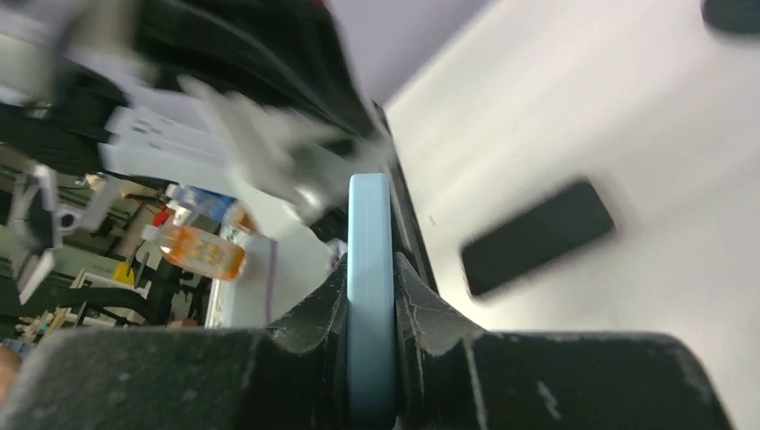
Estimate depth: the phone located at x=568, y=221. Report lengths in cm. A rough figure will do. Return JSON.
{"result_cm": 34}
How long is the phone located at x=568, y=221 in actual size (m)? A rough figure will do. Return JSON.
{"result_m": 0.14}
